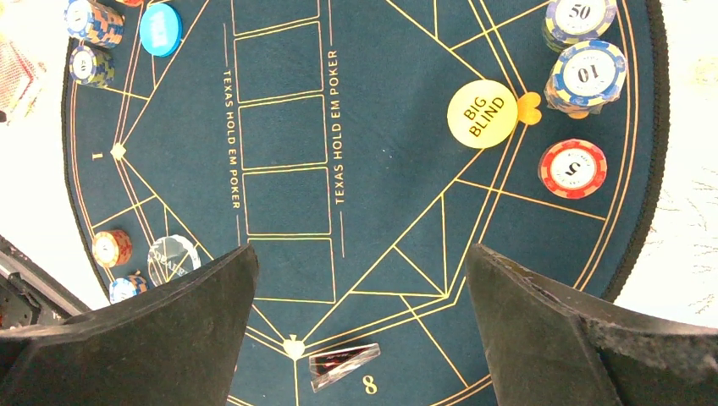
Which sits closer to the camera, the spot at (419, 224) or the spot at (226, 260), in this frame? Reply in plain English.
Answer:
That would be the spot at (226, 260).
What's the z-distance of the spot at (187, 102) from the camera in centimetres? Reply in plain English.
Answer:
Its depth is about 36.5cm.
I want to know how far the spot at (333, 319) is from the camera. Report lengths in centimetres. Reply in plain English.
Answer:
Maybe 33.3cm.
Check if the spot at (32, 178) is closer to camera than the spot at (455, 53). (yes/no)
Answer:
no
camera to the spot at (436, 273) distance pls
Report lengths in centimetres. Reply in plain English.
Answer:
I'd estimate 29.9cm.
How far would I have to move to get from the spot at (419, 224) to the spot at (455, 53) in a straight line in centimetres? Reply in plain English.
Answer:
Somewhere around 13.6cm.
